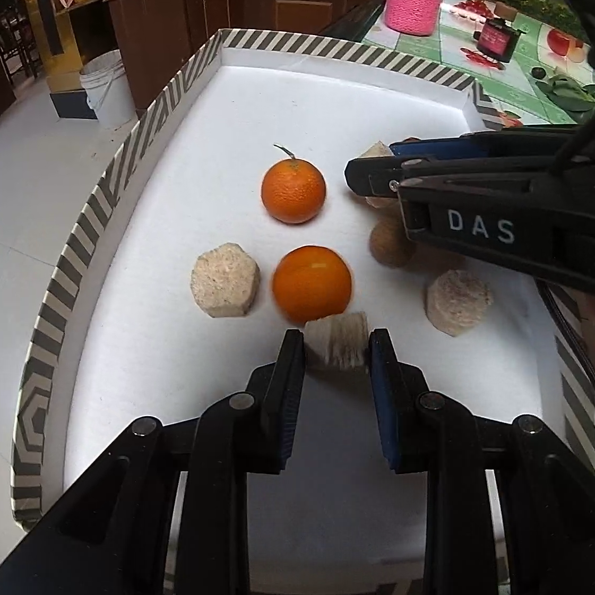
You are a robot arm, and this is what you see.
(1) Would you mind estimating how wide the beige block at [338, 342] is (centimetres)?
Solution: About 2.2 cm.
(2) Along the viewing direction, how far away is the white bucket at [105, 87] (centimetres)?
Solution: Looks like 116.7 cm.
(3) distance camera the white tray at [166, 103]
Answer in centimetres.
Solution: Maybe 15.7 cm.
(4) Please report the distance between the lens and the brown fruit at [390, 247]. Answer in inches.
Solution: About 5.7 in.
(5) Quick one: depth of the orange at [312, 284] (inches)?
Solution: That's 4.7 in.
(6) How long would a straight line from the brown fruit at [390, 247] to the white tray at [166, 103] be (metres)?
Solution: approx 0.150 m
